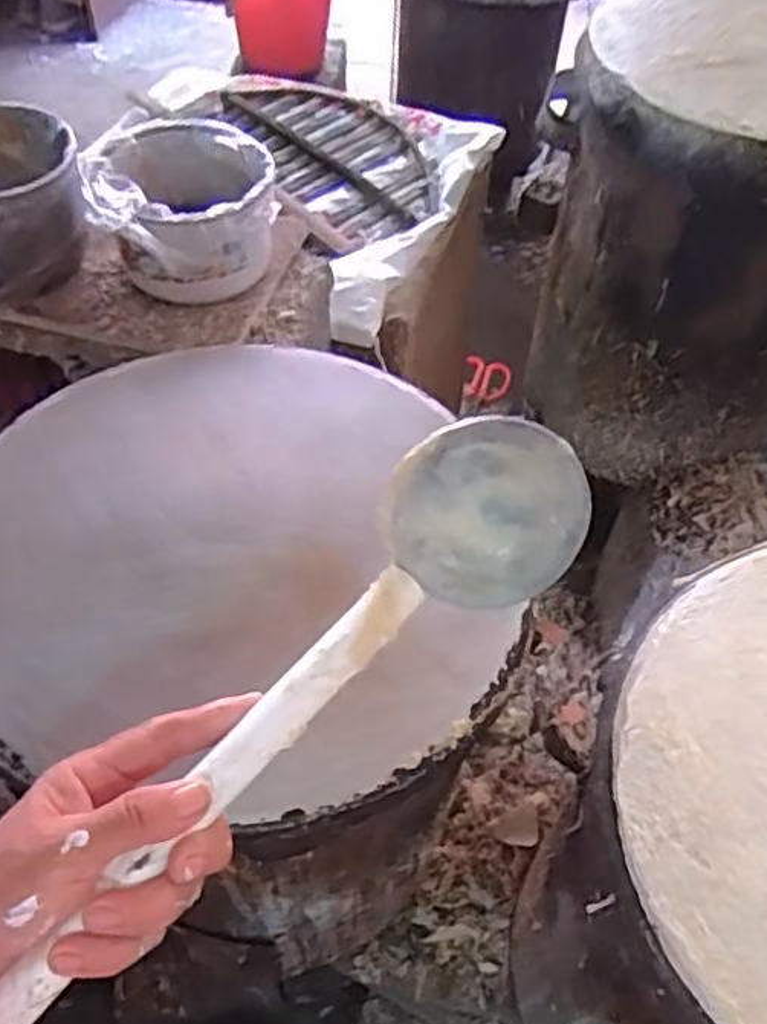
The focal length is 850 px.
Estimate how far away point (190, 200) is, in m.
0.705
